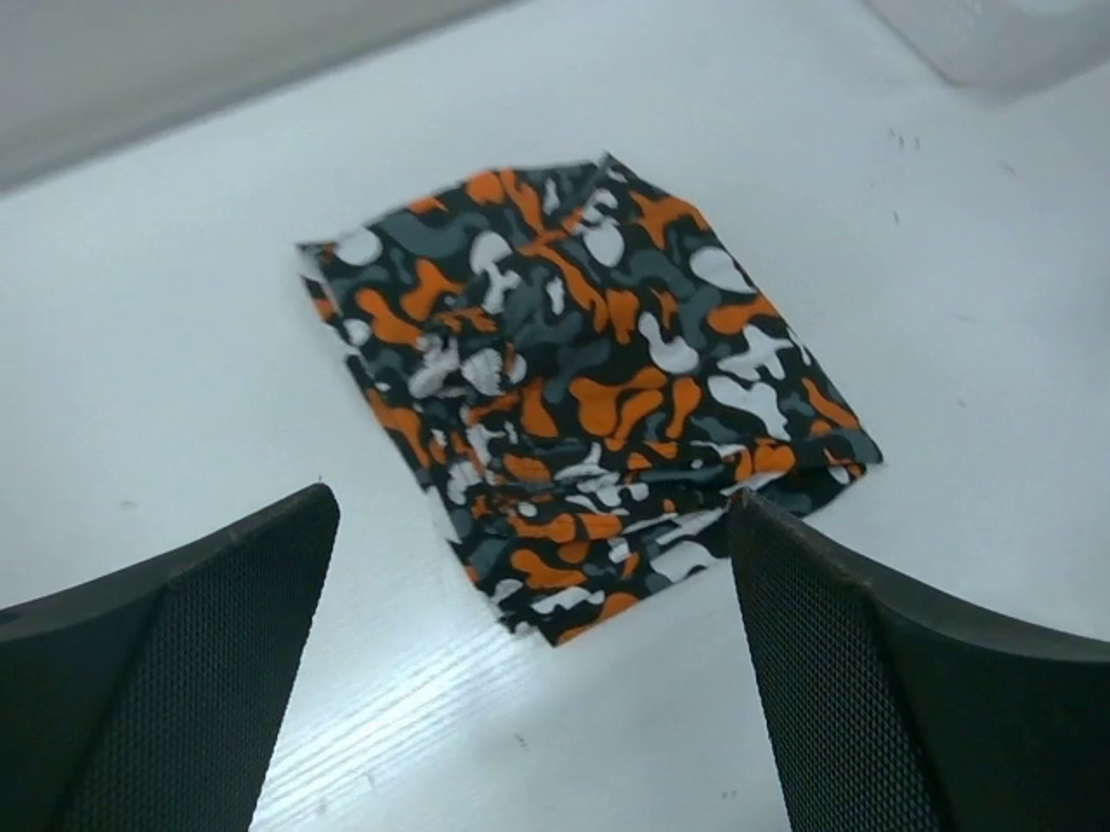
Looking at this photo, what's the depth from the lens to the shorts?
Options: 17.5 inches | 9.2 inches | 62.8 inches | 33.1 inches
17.5 inches
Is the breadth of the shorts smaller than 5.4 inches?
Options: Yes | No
No
